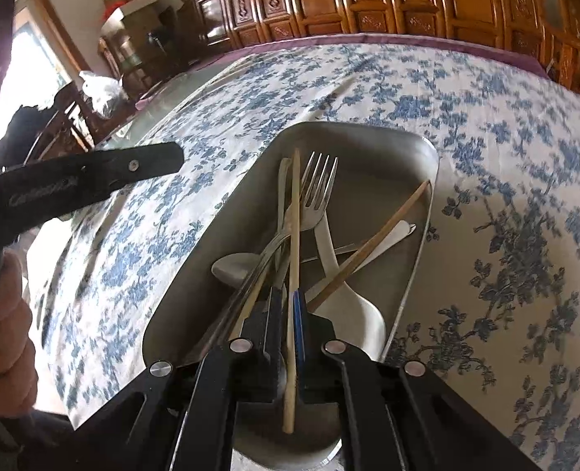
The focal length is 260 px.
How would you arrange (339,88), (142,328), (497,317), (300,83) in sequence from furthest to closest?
(300,83) > (339,88) > (142,328) > (497,317)

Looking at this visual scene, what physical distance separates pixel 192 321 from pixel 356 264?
110mm

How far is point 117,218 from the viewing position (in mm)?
307

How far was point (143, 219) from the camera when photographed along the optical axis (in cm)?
28.0

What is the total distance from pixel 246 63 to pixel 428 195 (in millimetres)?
570

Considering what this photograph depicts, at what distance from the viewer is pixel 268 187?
193mm

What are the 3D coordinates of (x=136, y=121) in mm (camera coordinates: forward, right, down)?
(576, -434, -324)

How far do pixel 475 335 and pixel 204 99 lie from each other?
1.871ft

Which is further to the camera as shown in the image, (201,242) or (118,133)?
(118,133)

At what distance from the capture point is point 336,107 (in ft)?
0.958

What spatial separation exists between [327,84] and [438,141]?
205 mm

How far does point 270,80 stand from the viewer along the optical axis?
0.409 meters

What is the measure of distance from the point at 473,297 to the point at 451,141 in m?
0.162

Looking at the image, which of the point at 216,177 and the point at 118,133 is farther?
the point at 118,133

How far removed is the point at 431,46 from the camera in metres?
0.614

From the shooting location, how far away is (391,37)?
728 mm

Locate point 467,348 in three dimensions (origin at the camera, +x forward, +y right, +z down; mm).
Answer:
(117, 110, 70)

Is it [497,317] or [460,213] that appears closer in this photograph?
[497,317]

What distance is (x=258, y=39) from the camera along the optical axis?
1.114 meters

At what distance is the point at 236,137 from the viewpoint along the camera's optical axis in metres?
0.314

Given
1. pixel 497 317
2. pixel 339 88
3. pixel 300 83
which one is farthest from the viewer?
pixel 300 83

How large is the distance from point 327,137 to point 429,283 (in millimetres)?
133

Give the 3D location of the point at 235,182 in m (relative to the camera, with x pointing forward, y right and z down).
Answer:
(0.260, -0.057, -0.055)
